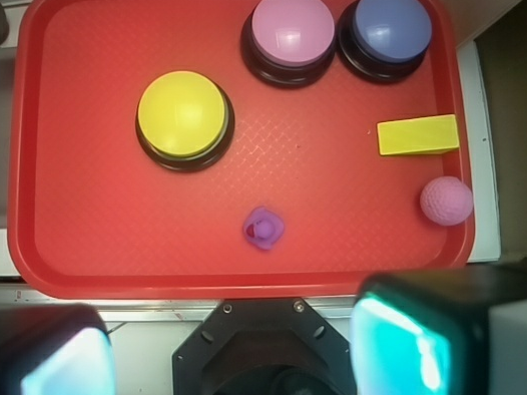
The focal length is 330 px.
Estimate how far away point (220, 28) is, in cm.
30.3
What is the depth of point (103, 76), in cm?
29.8
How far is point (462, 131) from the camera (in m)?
0.287
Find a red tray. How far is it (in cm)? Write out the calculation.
Location: (82, 233)
Opposite edges: (12, 136), (466, 131)
Size in the image = sqrt((466 - 12)**2 + (136 - 131)**2) = 454 px
Actual size ~ 40.5 cm
Distance from the camera = focal length * actual size / size in the image = 330 * 40.5 / 454 = 29.4 cm
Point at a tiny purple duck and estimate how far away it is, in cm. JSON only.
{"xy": [264, 229], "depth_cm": 26.5}
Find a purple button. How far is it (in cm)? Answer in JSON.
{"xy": [392, 30], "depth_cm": 27.1}
